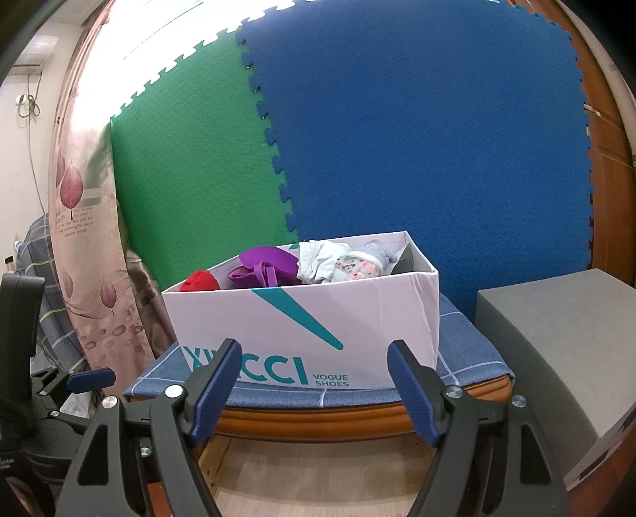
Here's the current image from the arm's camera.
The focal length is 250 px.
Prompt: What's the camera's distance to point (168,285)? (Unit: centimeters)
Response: 72.8 cm.

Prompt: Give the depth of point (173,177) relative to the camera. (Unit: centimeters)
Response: 59.6 cm.

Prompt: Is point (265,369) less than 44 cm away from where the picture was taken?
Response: Yes.

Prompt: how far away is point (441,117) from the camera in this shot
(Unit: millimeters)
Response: 412 mm.

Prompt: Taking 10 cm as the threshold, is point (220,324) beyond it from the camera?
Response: Yes.

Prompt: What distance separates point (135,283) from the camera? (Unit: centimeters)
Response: 67.8 cm.

